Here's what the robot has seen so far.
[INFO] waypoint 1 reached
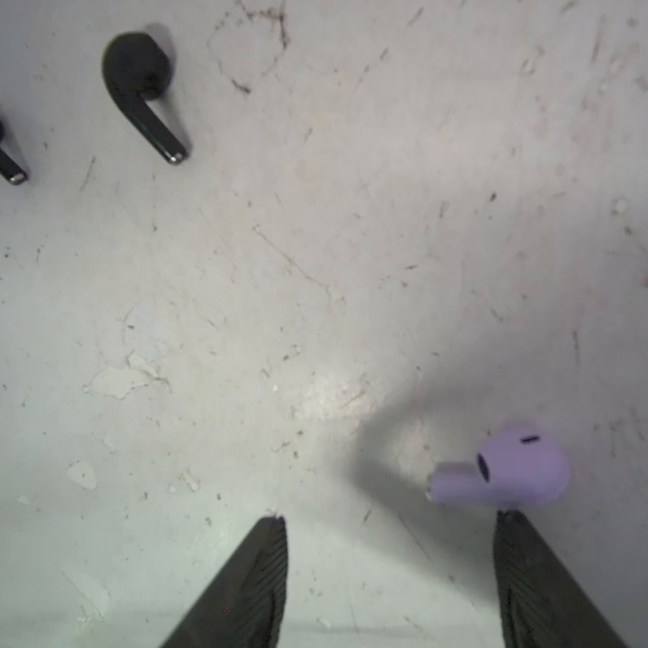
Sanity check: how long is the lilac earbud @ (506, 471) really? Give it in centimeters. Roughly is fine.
3
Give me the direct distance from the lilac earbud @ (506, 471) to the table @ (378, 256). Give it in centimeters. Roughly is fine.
5
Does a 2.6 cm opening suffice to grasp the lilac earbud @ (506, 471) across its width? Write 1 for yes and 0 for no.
1
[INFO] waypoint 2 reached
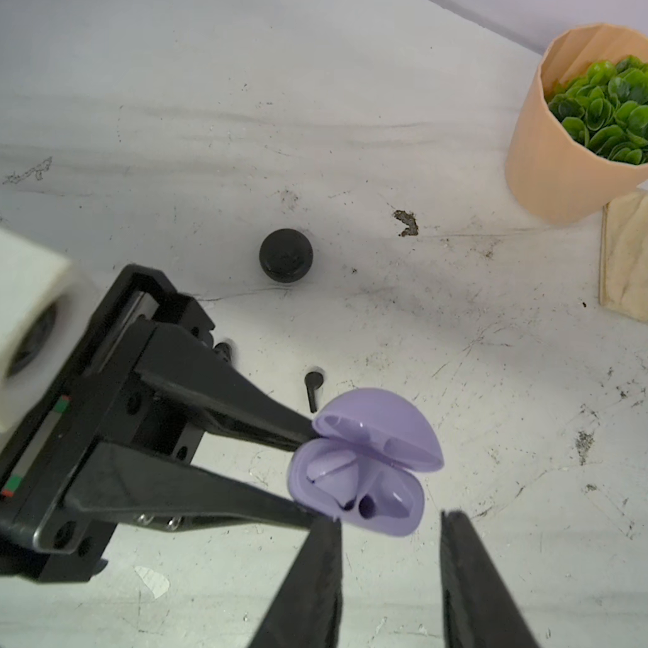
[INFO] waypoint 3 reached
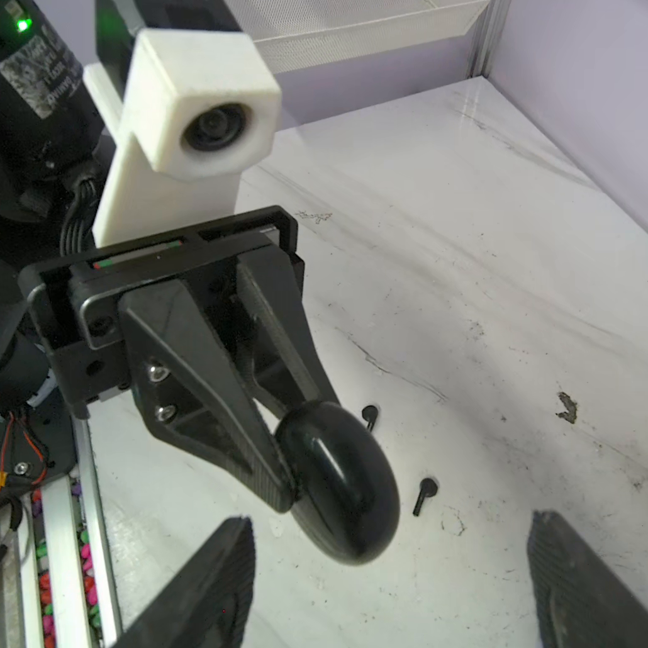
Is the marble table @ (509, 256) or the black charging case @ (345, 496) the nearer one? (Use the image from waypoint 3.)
black charging case
